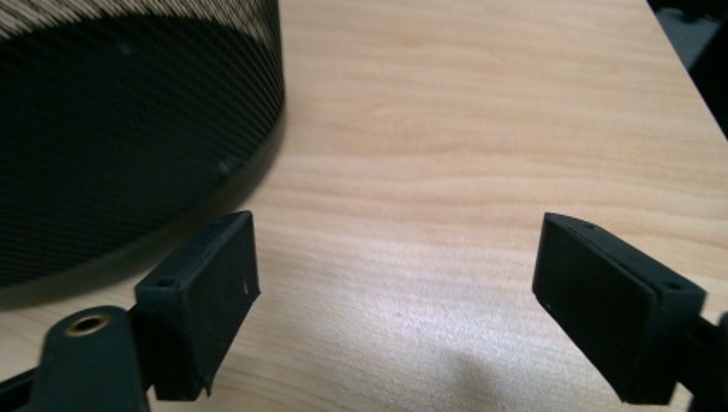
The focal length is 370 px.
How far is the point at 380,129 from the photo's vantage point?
0.187 meters

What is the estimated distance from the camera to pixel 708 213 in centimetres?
15.7

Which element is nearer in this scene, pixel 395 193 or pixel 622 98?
pixel 395 193

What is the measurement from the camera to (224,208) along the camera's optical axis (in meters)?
0.154

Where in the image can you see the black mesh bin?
[129,129]

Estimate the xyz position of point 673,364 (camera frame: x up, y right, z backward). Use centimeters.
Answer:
(-2.6, 5.1, -6.1)

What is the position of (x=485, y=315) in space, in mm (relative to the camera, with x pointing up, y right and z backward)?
(-38, 42, -128)

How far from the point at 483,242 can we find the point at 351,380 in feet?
0.235

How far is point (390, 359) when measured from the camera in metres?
0.119

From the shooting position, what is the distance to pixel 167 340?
6.2cm

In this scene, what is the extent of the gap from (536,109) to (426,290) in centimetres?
12.7

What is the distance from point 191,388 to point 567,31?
0.295m

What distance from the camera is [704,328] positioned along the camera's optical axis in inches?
2.33

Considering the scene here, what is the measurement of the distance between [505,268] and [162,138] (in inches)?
4.94

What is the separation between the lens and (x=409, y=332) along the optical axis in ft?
0.408

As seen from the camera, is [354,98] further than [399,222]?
Yes

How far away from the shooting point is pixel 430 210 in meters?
0.156

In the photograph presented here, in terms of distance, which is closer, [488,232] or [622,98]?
[488,232]
